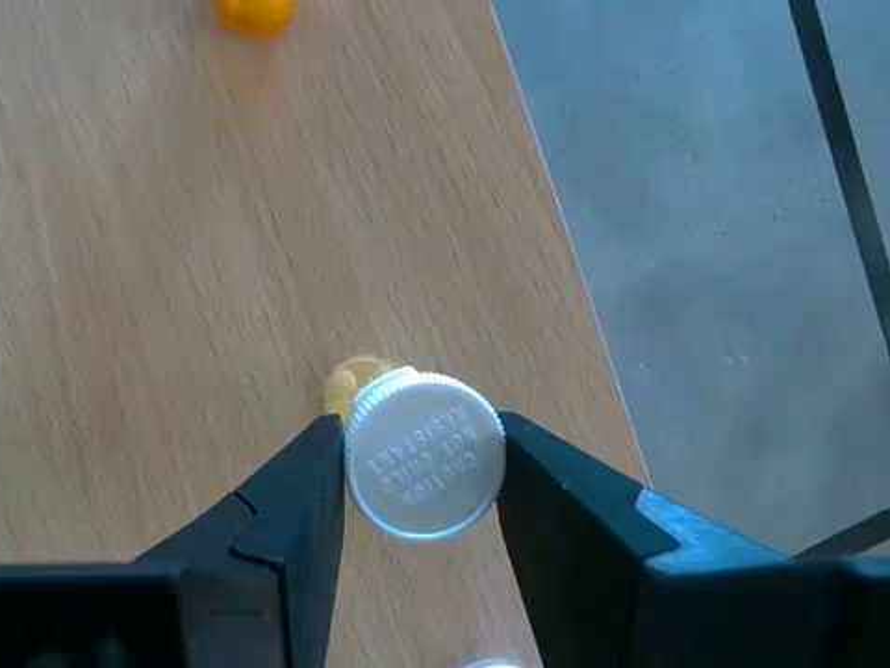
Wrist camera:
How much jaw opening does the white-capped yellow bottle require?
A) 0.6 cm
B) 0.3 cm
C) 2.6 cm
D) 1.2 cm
C
